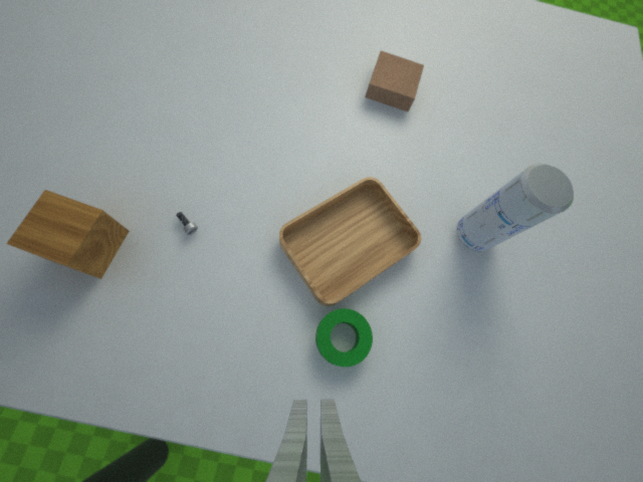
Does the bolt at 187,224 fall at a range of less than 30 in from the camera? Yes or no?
Yes
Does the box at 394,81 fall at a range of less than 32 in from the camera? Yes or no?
Yes
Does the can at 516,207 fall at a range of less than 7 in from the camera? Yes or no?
No
